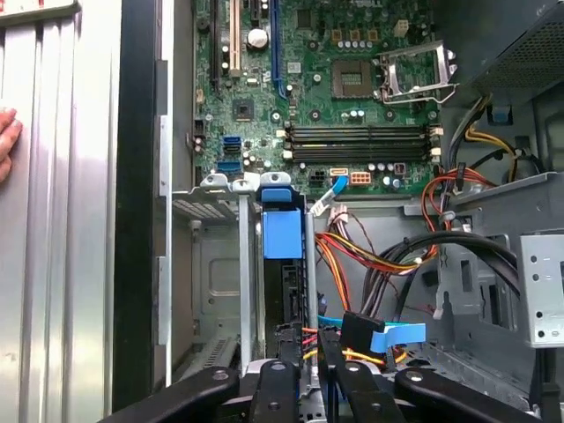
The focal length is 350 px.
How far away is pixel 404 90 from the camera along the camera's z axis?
35.5 cm

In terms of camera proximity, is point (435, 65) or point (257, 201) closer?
point (257, 201)

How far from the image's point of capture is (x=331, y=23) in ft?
1.194

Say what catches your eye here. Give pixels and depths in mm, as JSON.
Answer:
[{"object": "disk", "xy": [282, 239], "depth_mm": 195}]

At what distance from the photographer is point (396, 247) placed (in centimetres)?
30.2

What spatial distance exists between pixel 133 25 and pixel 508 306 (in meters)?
0.374

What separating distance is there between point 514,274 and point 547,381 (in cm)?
6.3

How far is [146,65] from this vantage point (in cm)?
18.7

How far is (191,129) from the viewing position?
34.1 cm

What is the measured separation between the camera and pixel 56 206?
35.1cm

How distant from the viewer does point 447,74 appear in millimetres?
334

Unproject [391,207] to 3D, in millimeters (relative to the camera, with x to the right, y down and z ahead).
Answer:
(111, -8, 354)

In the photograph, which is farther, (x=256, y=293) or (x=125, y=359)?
(x=256, y=293)

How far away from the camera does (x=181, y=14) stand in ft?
1.035

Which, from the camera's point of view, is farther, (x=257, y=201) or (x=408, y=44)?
(x=408, y=44)

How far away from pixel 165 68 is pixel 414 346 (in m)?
0.322

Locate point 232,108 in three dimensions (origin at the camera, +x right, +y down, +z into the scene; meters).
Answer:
(-0.050, -0.107, 0.348)

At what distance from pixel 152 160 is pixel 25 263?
0.259 m
